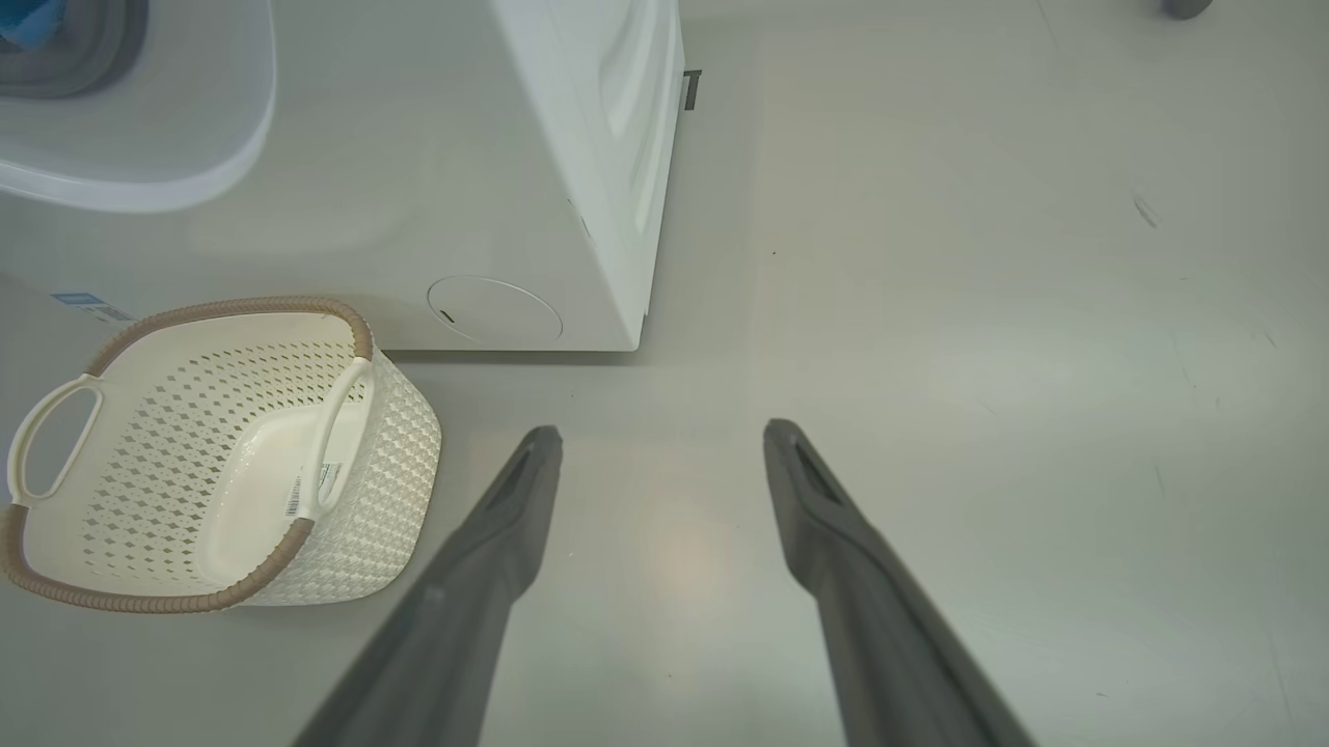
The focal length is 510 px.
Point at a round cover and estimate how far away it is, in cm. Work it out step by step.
Location: (492, 309)
Endpoints: (427, 293), (561, 334)
Size in the image = sqrt((561 - 427)^2 + (334 - 293)^2) = 140 px
Physical size: about 10.5 cm
Depth = focal length * physical size / size in the image = 510 * 10.5 / 140 = 38.2 cm
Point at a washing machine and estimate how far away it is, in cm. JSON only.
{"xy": [468, 157], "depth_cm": 26.4}
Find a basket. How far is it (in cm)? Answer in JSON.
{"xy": [383, 457], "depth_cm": 35.7}
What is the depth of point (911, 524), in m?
0.352
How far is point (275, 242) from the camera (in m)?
0.345
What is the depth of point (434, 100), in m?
0.235
